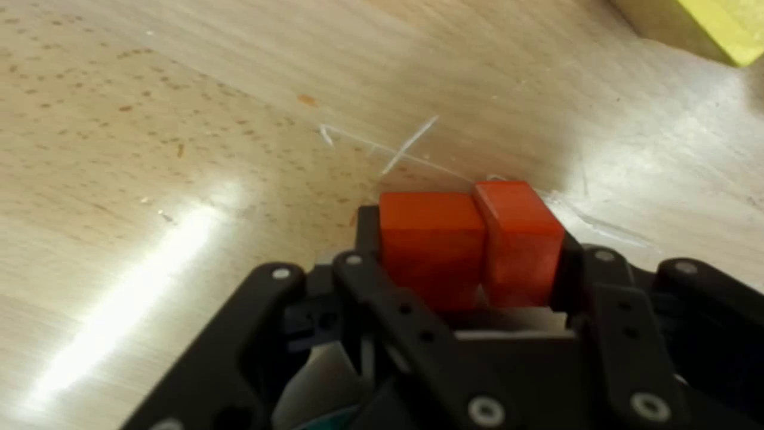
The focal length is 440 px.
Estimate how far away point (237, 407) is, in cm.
7.8
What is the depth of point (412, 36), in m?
0.138
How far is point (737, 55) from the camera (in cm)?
10.3
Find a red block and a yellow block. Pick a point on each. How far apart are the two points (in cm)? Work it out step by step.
Red block: pixel (431, 221), depth ~ 13.7 cm
Yellow block: pixel (712, 27), depth ~ 10.2 cm
Gap in the image plane ~ 7.7 cm
Depth gap = 13.7 - 10.2 = 3.5 cm
Straight-line distance = sqrt(gap in the image plane**2 + depth gap**2) = sqrt(7.7**2 + 3.5**2) = 8.5 cm
